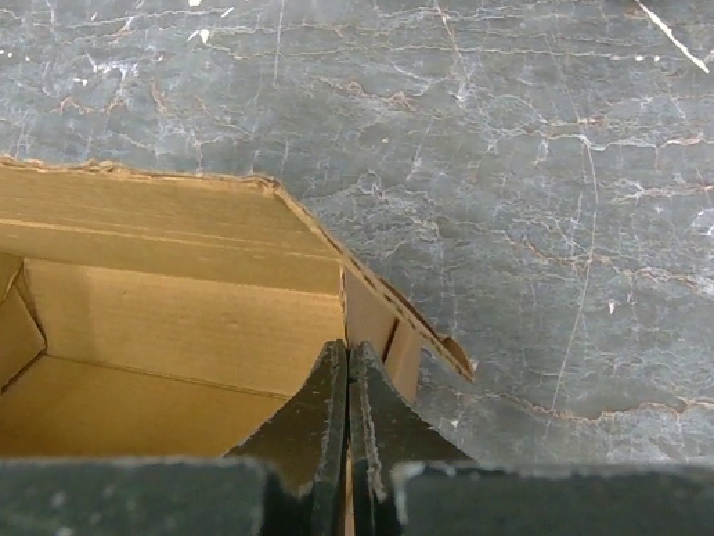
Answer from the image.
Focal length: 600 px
[request] Quick one: depth of the box seen at (x=132, y=326)? Answer in a sentence.
[reply] From the viewpoint of this photo, the box seen at (x=132, y=326) is 26 centimetres away.
[request] Camera-to-spot at (x=363, y=57) range? Answer in a sentence.
[reply] The spot at (x=363, y=57) has a depth from the camera of 29 centimetres.
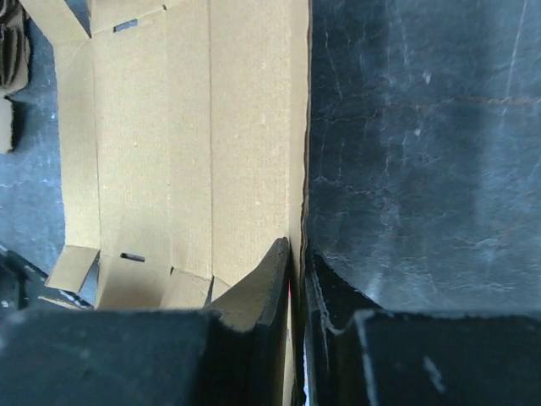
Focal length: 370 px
[request] Quick one: depth of the spot at (x=494, y=28)? Answer in a sentence.
[reply] From the viewpoint of this photo, the spot at (x=494, y=28) is 14 centimetres away.
[request] Camera-to-cardboard seen at (x=195, y=127) range? Answer in a sentence.
[reply] The cardboard seen at (x=195, y=127) has a depth from the camera of 24 centimetres.
